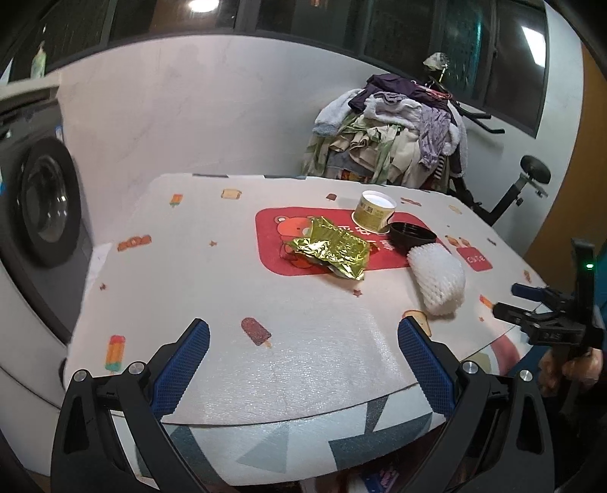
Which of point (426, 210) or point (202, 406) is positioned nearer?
point (202, 406)

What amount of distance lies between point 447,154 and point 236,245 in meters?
0.983

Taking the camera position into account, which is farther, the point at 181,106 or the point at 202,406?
the point at 181,106

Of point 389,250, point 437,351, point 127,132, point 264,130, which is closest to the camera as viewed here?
point 437,351

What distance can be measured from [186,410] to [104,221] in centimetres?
122.6

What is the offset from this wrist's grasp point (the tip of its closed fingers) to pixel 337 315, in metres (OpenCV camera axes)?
(0.043, 0.041, 0.142)

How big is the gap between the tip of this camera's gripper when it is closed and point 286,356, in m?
0.118

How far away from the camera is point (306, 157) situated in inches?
46.98

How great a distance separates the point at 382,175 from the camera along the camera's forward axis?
864 millimetres

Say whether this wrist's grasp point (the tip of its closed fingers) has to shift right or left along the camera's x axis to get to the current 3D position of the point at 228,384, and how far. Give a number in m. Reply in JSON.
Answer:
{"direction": "left", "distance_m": 0.068}

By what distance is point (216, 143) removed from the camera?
0.995m

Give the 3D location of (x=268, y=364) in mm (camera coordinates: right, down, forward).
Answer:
(-33, 112, 212)

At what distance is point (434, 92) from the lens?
2.731 feet

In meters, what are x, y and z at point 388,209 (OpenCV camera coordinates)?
(0.161, -0.079, 0.408)

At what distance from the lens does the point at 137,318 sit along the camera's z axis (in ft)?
0.702

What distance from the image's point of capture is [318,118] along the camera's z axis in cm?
104.0

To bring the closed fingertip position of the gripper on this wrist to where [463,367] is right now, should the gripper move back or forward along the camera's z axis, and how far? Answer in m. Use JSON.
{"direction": "back", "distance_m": 0.069}

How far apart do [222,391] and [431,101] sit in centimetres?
124.7

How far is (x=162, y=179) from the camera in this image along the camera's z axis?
0.468 meters

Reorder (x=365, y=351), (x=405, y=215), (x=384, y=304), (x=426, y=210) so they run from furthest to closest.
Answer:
(x=426, y=210)
(x=405, y=215)
(x=384, y=304)
(x=365, y=351)

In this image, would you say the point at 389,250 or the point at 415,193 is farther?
the point at 415,193

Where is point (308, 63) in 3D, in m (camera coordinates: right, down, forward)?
(0.033, -0.965, 0.907)

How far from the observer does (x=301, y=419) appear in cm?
17.3

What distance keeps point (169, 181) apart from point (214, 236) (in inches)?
9.92

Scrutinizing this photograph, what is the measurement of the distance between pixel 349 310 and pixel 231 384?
16.5cm

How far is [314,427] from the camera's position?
6.62 inches

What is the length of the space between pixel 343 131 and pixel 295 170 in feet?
1.279
